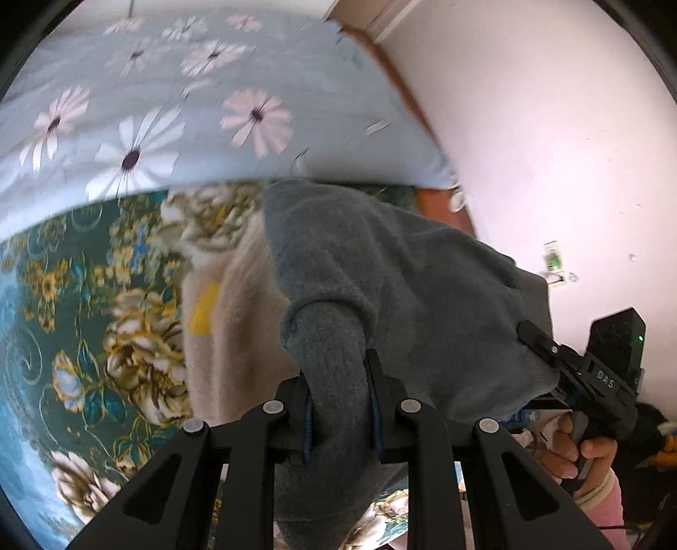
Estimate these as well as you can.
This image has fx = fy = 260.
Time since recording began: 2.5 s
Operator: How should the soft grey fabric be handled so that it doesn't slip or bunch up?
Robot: Grip it firmly near an edge with both grippers and move it slowly, keeping it lightly stretched.
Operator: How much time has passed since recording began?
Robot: 2.5 seconds have passed since recording began.
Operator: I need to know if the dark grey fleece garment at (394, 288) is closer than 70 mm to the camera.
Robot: no
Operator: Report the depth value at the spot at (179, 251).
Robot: 326 mm
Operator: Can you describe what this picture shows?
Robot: A dark grey piece of cloth is held up by black grippers above a bed with flowered bedding, with a beige cloth lying beneath it and a pale wall at the right.
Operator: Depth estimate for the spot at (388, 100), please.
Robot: 545 mm
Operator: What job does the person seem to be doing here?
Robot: They seem to be folding or arranging cloth items on a bed using hand-held grippers.
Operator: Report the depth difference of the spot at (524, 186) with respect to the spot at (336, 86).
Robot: 601 mm
